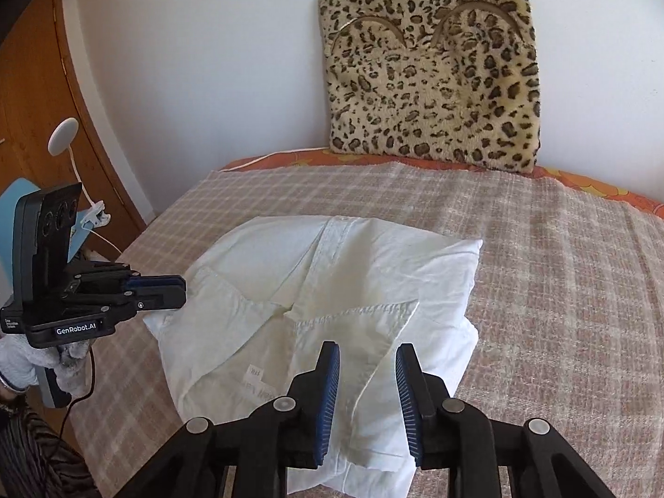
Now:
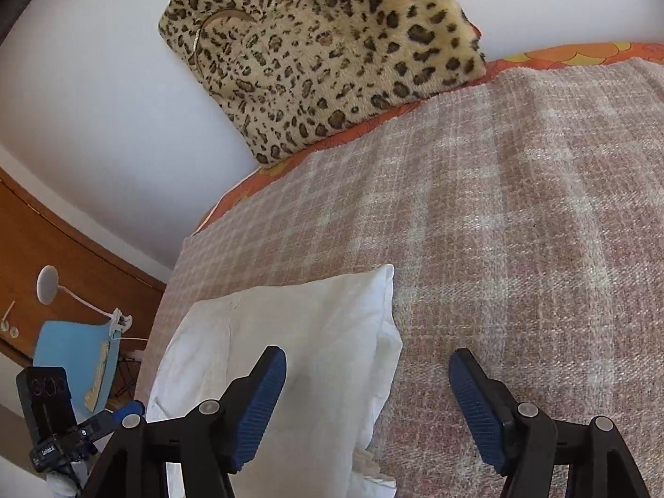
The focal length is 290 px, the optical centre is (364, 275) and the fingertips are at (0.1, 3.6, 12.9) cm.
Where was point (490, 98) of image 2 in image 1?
[532, 189]
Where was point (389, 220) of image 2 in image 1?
[462, 226]
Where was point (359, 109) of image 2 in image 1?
[442, 151]
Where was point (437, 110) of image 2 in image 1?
[498, 180]
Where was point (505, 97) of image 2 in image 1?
[541, 192]
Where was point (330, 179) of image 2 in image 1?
[412, 186]
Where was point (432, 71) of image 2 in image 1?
[503, 155]
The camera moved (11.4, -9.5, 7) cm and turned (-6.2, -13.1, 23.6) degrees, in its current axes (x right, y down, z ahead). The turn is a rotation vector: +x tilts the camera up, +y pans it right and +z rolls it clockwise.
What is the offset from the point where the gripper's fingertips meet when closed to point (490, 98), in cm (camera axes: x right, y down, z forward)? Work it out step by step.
Same point in image 1: (532, 189)
Lens distortion: too large to triangulate
Estimated depth: about 18.0 cm
Right of the camera: about 9.9 cm
Down from the camera: about -13.8 cm
From the fingertips = (right, down, depth) - fingertips = (9.9, -13.8, 18.0) - (0.1, 3.6, 12.9) = (9.8, -17.4, 5.1) cm
Is that point where the fingertips would close? no
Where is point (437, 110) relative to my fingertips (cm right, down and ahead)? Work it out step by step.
Same point in image 1: (498, 180)
Lens distortion: too large to triangulate
Estimated depth: about 21.3 cm
Right of the camera: about 6.2 cm
Down from the camera: about -14.1 cm
From the fingertips = (right, down, depth) - fingertips = (6.2, -14.1, 21.3) - (0.1, 3.6, 12.9) = (6.1, -17.7, 8.4) cm
Is that point where the fingertips would close? no
